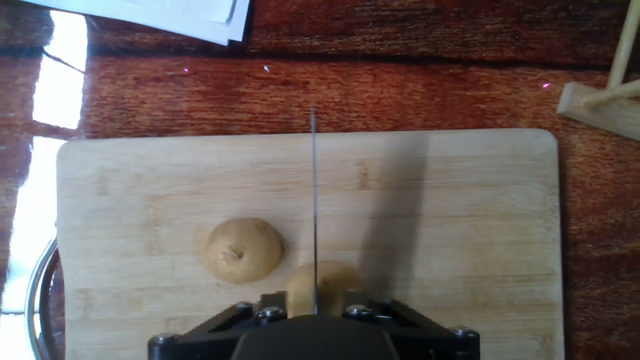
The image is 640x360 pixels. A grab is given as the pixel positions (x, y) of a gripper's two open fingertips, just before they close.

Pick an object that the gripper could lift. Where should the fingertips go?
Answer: [[211, 209], [278, 287]]

